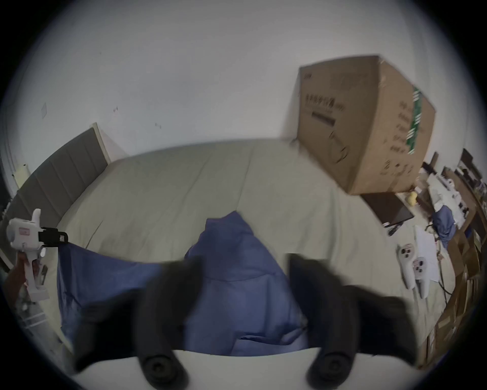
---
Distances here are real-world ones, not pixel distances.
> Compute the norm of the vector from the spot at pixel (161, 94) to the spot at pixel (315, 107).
About 88.9 centimeters apart.
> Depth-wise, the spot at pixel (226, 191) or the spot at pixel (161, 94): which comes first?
The spot at pixel (226, 191) is nearer the lens.
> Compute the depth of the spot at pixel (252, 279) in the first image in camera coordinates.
Roughly 24.6 centimeters.
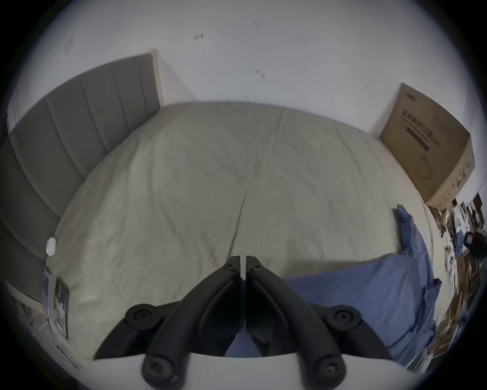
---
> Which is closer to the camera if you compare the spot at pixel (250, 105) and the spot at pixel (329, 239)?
The spot at pixel (329, 239), I think.
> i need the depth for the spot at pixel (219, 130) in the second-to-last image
That's 84.8 centimeters.
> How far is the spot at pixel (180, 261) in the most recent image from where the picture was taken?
Maybe 19.8 centimeters.
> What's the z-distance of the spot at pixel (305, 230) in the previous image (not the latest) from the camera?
About 33.7 centimeters from the camera.
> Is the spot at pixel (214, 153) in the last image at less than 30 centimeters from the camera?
No.
